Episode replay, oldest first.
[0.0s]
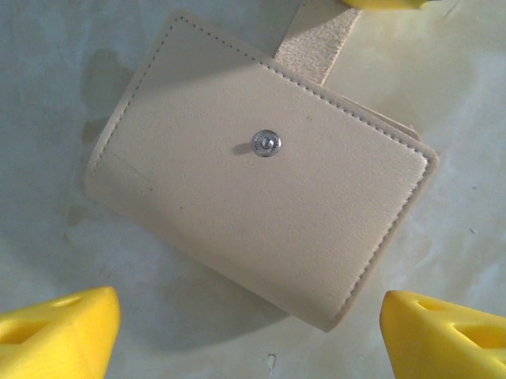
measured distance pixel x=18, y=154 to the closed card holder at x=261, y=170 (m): 0.108
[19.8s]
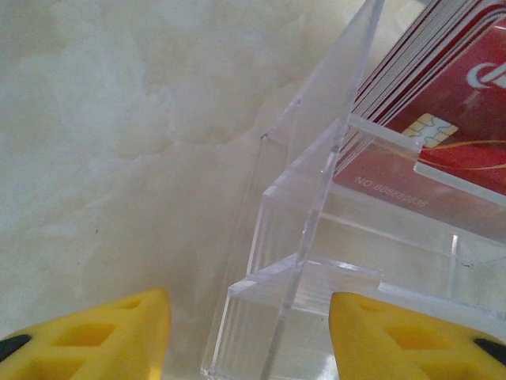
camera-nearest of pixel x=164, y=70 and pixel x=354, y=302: pixel x=354, y=302
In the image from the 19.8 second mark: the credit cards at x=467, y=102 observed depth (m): 0.068
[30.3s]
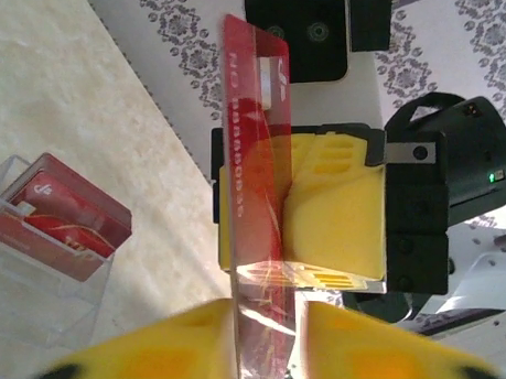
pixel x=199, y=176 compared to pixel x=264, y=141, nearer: pixel x=264, y=141
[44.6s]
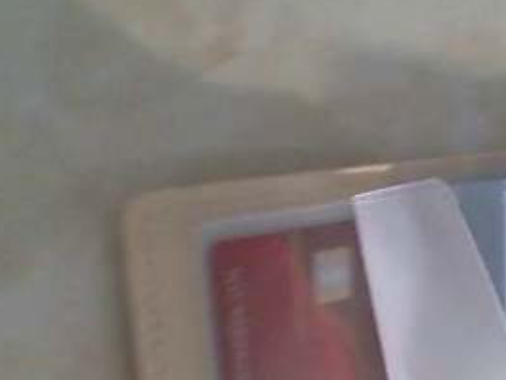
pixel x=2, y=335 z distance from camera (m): 0.135
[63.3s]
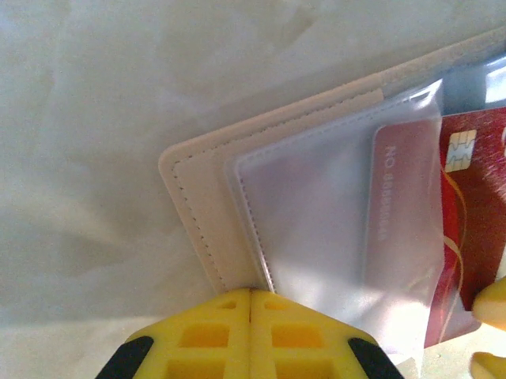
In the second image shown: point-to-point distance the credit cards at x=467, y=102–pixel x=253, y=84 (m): 0.079
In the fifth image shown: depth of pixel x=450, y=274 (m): 0.102
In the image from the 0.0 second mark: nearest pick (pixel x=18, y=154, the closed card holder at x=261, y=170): closed card holder at x=261, y=170
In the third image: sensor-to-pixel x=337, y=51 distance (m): 0.175
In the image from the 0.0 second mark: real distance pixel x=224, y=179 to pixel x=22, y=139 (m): 0.095
